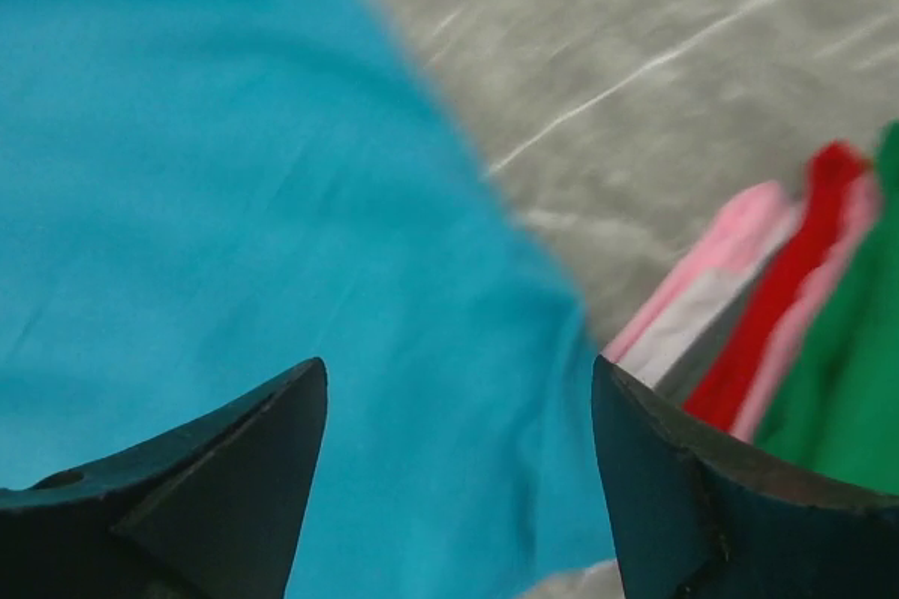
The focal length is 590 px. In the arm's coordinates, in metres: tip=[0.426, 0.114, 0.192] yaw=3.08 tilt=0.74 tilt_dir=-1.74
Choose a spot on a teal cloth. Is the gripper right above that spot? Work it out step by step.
Teal cloth: pixel (233, 194)
Going straight down, the gripper lands at: (441, 290)
Gap right in the image ≈ -0.106 m
Gap up in the image ≈ 0.051 m
Image right, in the arm's axes = (cos(yaw), sin(yaw)) = (cos(3.08), sin(3.08)) = (-0.998, 0.062)
Image up, in the arm's axes = (-sin(yaw), cos(yaw)) = (-0.062, -0.998)
Move = gap right · image right + gap up · image up = -0.106 · (-0.998, 0.062) + 0.051 · (-0.062, -0.998) = (0.103, -0.057) m
New position = tip + move = (0.426, 0.114) + (0.103, -0.057) = (0.529, 0.057) m
Distance to move = √(0.103² + (-0.057)²) = 0.118 m
Lined up (within 0.02 m)? 0.118 ≥ 0.02, so no
